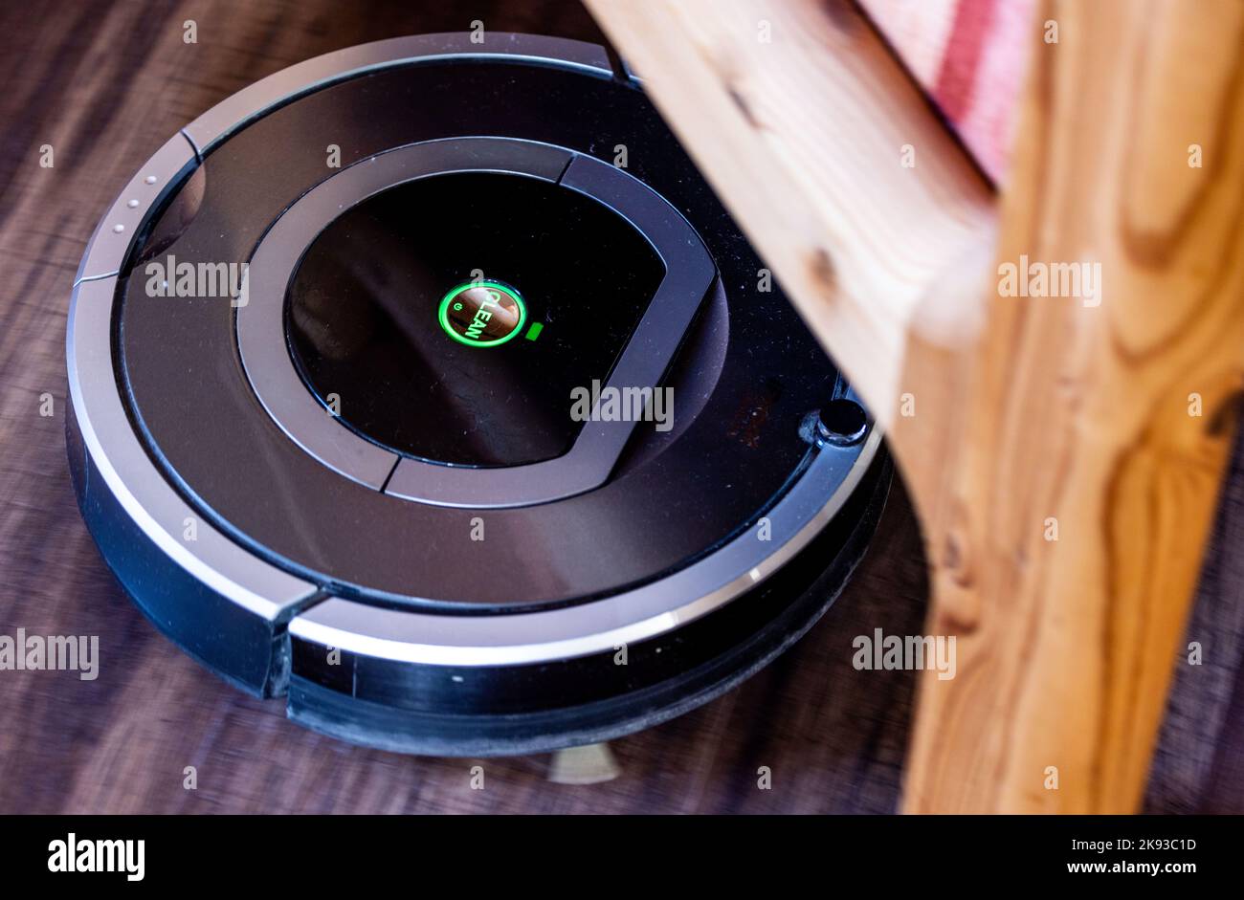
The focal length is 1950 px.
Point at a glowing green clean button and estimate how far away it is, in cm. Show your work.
Pixel: (483, 314)
Endpoints: (440, 315), (526, 312)
Span in the image = √((526 − 440)² + (315 − 312)²) = 86 px
Actual span ≈ 3.8 cm
Distance = focal length × actual span / span in the image = 1950 × 3.8 / 86 = 86.2 cm
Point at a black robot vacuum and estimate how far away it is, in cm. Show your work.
Pixel: (460, 406)
Endpoints: (94, 245), (846, 575)
Span in the image = √((846 − 94)² + (575 − 245)²) = 821 px
Actual span ≈ 34.5 cm
Distance = focal length × actual span / span in the image = 1950 × 34.5 / 821 = 81.9 cm
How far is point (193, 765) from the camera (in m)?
0.787
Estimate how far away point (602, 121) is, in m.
0.923
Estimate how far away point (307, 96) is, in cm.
92.7
